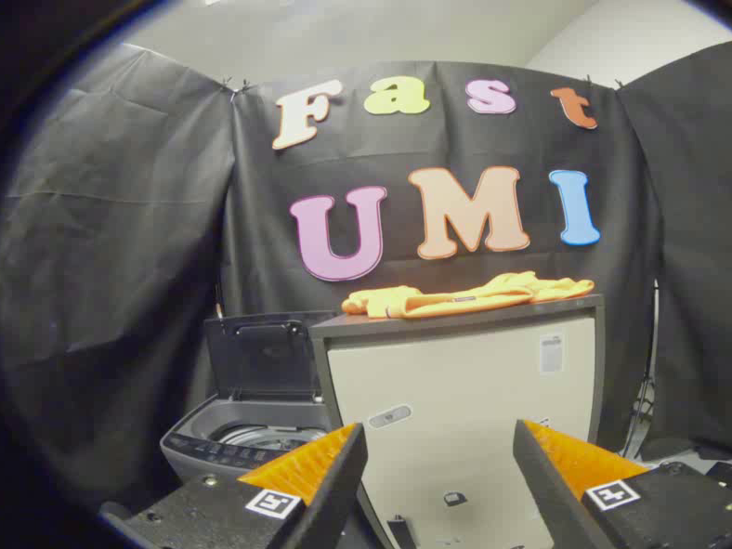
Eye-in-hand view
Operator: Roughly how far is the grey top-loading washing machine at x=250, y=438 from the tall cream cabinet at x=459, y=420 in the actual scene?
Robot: roughly 51.6 cm
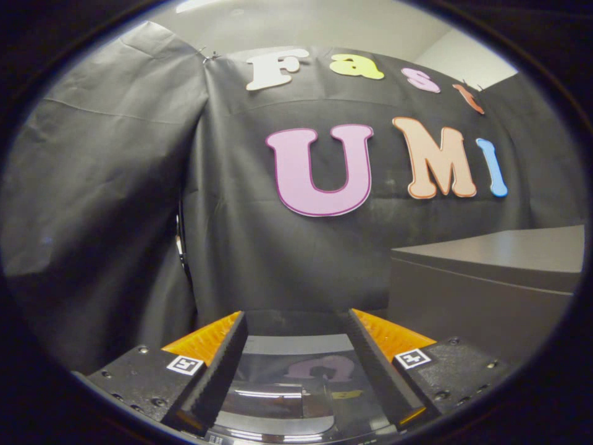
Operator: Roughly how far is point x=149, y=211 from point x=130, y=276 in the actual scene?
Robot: roughly 14.7 cm
